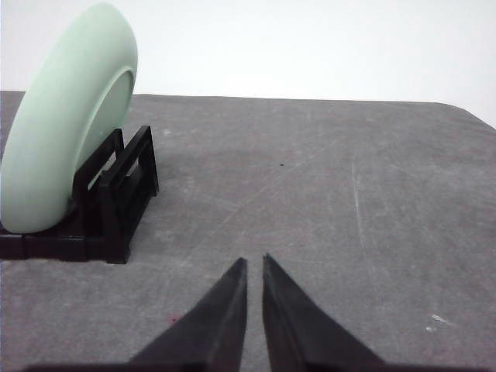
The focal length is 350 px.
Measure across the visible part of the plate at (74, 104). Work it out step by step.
Physical size ≈ 17.2 cm
Edges: (3, 224), (126, 21)
Apparent size = √((126 - 3)² + (224 - 21)²) = 237 px
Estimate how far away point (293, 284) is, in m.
0.102
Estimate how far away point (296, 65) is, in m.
0.680
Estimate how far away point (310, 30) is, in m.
0.650
